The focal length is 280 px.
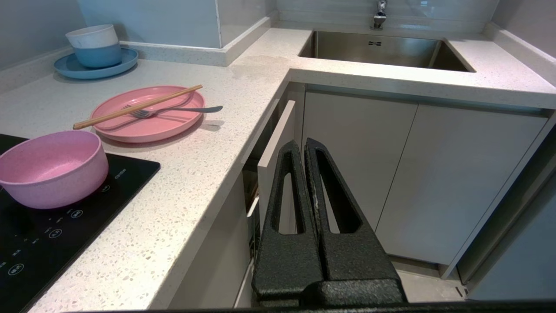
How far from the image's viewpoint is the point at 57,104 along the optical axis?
596 millimetres

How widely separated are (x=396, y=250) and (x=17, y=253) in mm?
1192

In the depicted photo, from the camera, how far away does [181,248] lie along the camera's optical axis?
1.051ft

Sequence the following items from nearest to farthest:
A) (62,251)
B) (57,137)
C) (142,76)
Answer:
(62,251) < (57,137) < (142,76)

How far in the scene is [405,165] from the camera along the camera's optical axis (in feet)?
3.00

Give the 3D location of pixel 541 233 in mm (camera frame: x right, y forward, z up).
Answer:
(797, 837, -218)

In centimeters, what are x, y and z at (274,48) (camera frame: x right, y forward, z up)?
(-0.8, 94.2, 37.7)

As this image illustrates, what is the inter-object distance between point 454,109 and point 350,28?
624 mm

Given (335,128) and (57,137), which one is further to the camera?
(335,128)

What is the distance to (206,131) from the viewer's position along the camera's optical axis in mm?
521

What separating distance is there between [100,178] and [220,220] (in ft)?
0.66

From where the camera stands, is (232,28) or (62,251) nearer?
(62,251)

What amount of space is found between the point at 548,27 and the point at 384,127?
53.5 cm

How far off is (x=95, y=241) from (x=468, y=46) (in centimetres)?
123.3

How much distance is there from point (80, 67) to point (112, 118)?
36.2cm

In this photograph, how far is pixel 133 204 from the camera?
371 millimetres

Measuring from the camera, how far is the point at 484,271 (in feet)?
3.32

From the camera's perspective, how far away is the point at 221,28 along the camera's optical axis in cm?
75.4

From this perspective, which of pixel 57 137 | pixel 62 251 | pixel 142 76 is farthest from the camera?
pixel 142 76

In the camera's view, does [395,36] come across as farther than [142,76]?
Yes

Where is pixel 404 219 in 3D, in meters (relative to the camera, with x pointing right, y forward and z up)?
(0.477, 1.053, -0.220)

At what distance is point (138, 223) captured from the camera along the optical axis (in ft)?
1.14

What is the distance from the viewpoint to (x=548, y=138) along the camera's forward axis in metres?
0.79
